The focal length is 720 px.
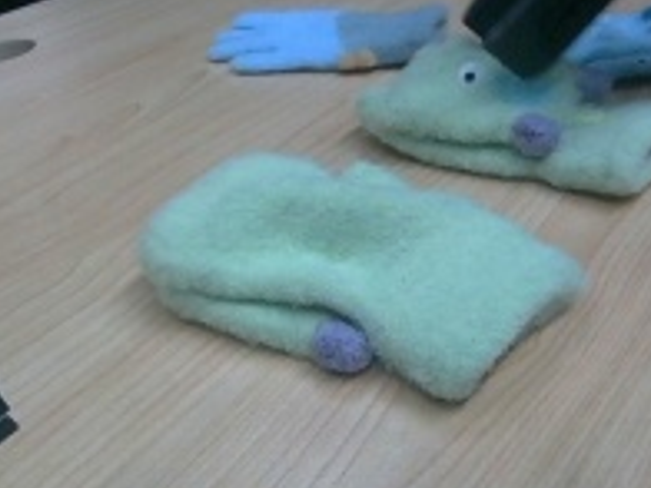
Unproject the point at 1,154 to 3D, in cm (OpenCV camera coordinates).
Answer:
(-14.9, -4.1, 32.2)

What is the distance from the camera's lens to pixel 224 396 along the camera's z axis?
18.4 centimetres

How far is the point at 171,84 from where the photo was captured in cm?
38.1

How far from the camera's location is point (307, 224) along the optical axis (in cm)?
20.7

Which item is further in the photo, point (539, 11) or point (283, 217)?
point (539, 11)

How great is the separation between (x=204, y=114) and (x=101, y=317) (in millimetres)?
152

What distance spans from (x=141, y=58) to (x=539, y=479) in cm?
34.6

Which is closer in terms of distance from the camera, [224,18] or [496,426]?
[496,426]

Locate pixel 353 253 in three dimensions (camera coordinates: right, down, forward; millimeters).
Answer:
(7, 3, 202)

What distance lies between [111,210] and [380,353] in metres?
0.136

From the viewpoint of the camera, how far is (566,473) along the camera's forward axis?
0.159 meters

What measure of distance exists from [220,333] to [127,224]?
78mm

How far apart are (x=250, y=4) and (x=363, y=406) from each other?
384 mm

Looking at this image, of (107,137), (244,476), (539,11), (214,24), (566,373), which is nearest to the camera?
(244,476)

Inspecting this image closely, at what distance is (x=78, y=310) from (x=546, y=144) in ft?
0.544

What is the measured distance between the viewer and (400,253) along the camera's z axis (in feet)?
0.654

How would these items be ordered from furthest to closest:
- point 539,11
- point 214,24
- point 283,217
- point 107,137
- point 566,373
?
point 214,24, point 107,137, point 539,11, point 283,217, point 566,373

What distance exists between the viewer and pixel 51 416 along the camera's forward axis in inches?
7.13

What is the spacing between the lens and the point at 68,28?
1.614 feet

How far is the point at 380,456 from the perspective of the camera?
0.544 feet

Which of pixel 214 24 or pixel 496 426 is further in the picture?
pixel 214 24

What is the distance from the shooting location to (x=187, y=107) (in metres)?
0.352

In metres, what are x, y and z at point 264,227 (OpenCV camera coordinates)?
(-0.018, -0.005, 0.207)
